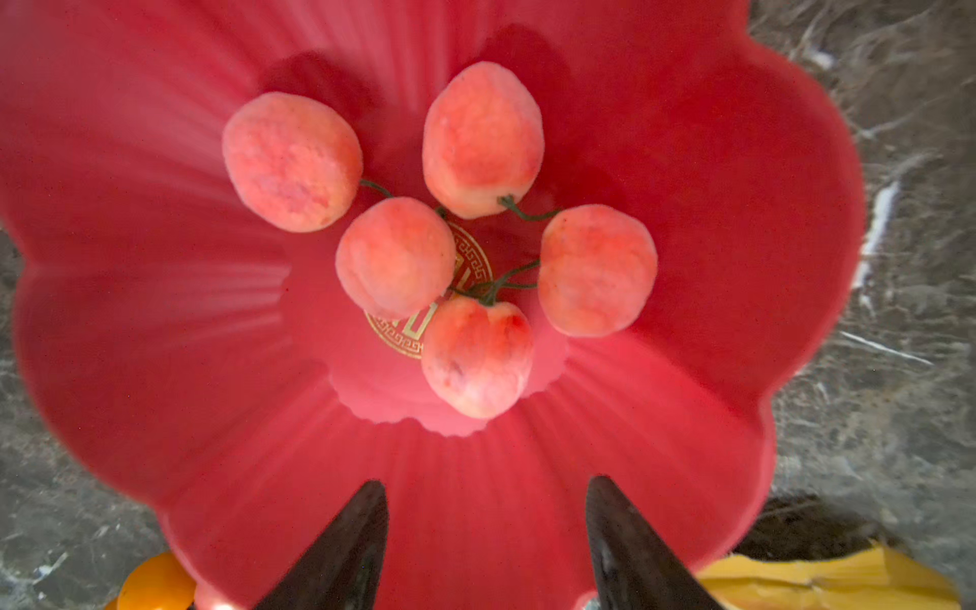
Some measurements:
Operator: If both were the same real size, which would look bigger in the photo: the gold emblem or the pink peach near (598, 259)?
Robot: the pink peach
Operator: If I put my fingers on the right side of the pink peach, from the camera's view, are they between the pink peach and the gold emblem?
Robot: no
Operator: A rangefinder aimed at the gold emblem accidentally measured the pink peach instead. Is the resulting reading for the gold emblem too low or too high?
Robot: too low
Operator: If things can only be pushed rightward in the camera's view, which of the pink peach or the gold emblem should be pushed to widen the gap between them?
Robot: the pink peach
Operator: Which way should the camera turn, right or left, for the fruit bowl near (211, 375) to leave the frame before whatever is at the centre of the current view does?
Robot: right
